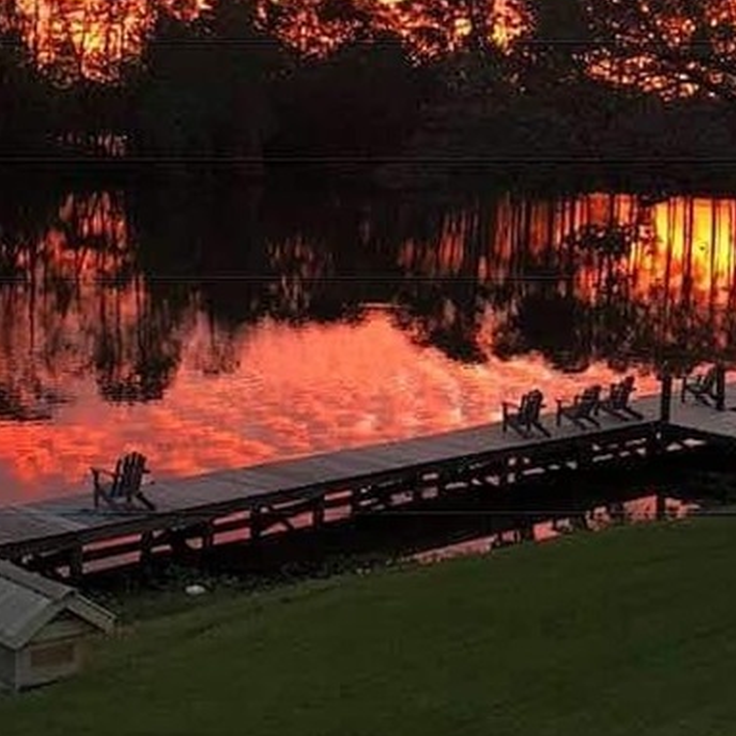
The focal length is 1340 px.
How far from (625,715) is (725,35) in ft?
41.8

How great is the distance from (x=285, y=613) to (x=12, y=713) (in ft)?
13.7

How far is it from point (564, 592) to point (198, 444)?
14.5 metres

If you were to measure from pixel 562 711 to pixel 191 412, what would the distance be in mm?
20647

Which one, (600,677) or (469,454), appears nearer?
(600,677)

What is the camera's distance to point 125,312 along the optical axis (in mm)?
43792

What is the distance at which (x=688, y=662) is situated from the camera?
11573 mm

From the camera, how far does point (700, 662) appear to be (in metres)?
11.5

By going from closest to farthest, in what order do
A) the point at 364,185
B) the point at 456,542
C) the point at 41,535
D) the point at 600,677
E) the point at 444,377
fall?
the point at 600,677
the point at 41,535
the point at 456,542
the point at 444,377
the point at 364,185

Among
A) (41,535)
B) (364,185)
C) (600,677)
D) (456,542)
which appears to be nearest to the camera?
(600,677)

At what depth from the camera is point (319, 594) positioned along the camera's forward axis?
1641 cm

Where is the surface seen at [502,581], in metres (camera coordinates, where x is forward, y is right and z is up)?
(15.49, 1.53, -2.41)

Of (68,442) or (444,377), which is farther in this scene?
(444,377)

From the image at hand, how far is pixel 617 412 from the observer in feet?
96.6

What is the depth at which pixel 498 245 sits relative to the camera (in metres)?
73.8

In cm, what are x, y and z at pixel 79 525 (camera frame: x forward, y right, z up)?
(2000, -422, -229)

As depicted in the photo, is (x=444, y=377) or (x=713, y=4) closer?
(x=713, y=4)

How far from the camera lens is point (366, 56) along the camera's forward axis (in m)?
27.5

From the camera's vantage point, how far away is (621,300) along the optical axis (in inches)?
2074

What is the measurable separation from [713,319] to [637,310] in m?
3.44

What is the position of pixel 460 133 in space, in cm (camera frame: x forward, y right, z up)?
(1163, 81, 205)

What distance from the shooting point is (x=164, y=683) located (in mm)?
12099

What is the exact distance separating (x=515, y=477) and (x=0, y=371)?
44.6 feet
